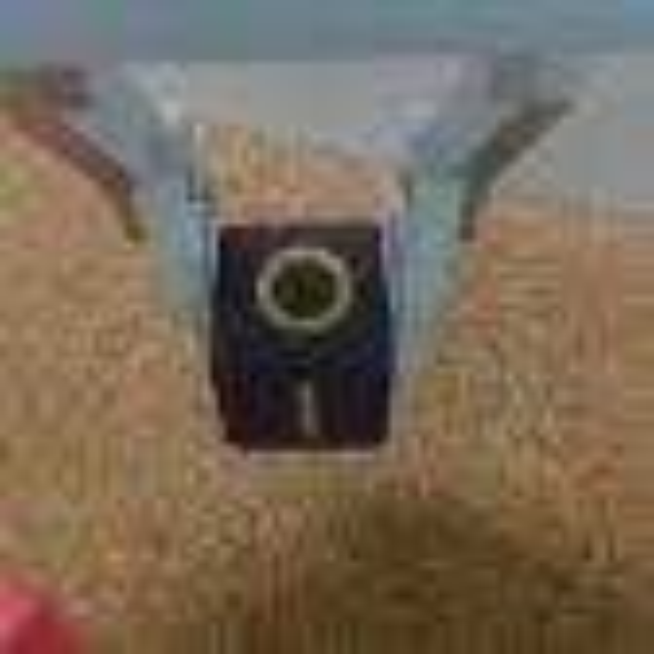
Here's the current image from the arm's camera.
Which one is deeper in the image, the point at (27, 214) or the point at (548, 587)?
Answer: point at (27, 214)
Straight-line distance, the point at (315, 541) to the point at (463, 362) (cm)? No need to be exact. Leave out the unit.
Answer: 8
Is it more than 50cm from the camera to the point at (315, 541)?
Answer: Nope
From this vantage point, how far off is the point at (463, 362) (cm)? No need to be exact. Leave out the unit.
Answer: 28
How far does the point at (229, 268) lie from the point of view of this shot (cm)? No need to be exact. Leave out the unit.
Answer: 17
